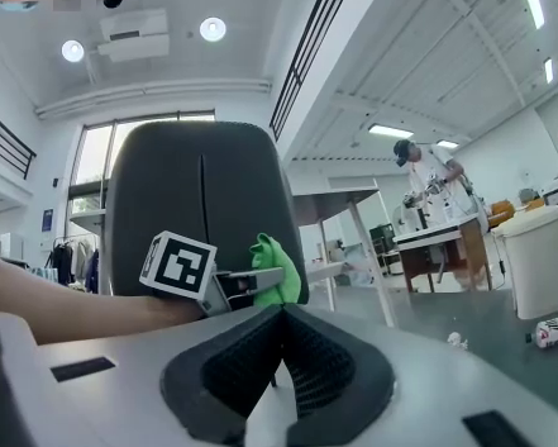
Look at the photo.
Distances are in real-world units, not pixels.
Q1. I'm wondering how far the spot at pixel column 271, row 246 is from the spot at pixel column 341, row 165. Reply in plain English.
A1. The actual distance between the spot at pixel column 341, row 165 and the spot at pixel column 271, row 246 is close to 4.926 m.

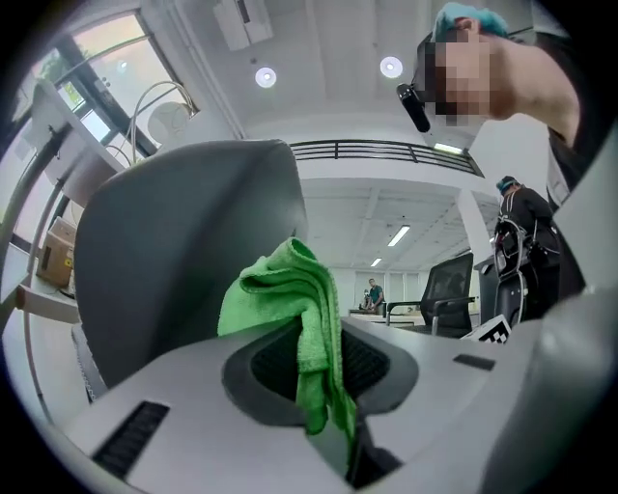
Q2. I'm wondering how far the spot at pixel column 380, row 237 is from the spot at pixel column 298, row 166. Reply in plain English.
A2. The actual distance between the spot at pixel column 298, row 166 and the spot at pixel column 380, row 237 is close to 3.257 m.

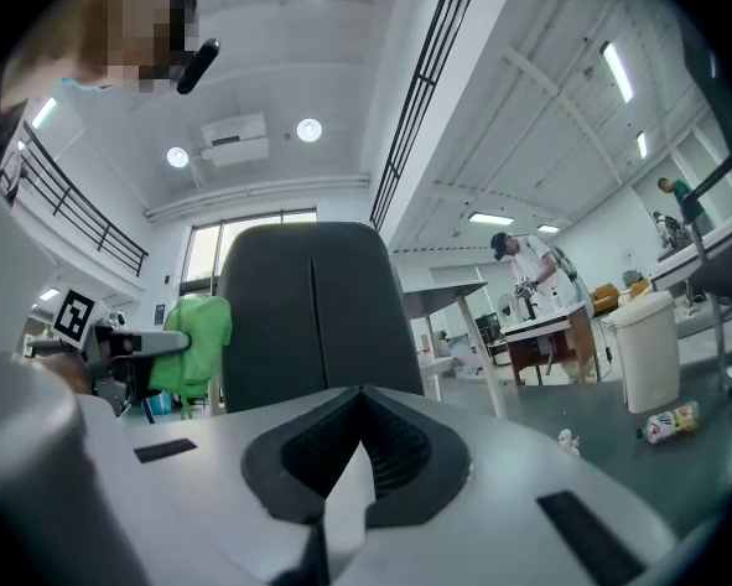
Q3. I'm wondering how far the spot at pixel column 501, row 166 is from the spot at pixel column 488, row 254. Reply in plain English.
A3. The actual distance between the spot at pixel column 488, row 254 and the spot at pixel column 501, row 166 is close to 3.283 m.

